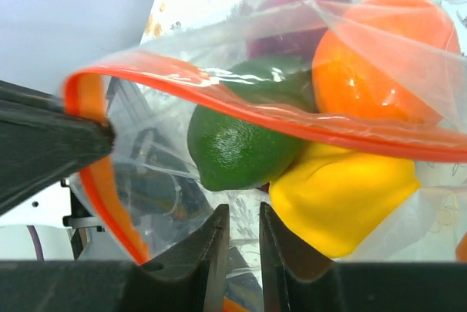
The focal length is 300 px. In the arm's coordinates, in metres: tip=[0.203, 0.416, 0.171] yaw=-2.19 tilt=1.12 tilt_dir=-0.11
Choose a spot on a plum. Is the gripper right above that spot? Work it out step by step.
Plum: at (295, 44)
Spot straight below the gripper: (294, 205)
Offset right in the picture ≈ 0.004 m
Offset up in the picture ≈ 0.094 m
Picture right, in the arm's axes = (cos(yaw), sin(yaw)) = (cos(-2.19), sin(-2.19)) = (-0.580, -0.814)
Picture up, in the arm's axes = (-sin(yaw), cos(yaw)) = (0.814, -0.580)
Move = offset right · picture right + offset up · picture up = 0.004 · (-0.580, -0.814) + 0.094 · (0.814, -0.580) = (0.074, -0.058) m
Target = tip + move = (0.203, 0.416) + (0.074, -0.058) = (0.277, 0.358) m
Distance to move = √(0.074² + (-0.058)²) = 0.094 m
Lined up (within 0.02 m)? 0.094 ≥ 0.02, so no
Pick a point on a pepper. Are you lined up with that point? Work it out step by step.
Pepper: at (336, 191)
Spot straight below the gripper: (294, 205)
Offset right in the picture ≈ 0.022 m
Offset up in the picture ≈ 0.009 m
Picture right, in the arm's axes = (cos(yaw), sin(yaw)) = (cos(-2.19), sin(-2.19)) = (-0.580, -0.814)
Picture up, in the arm's axes = (-sin(yaw), cos(yaw)) = (0.814, -0.580)
Move = offset right · picture right + offset up · picture up = 0.022 · (-0.580, -0.814) + 0.009 · (0.814, -0.580) = (-0.005, -0.023) m
Target = tip + move = (0.203, 0.416) + (-0.005, -0.023) = (0.198, 0.393) m
Distance to move = √((-0.005)² + (-0.023)²) = 0.024 m
Lined up (within 0.02 m)? 0.024 ≥ 0.02, so no
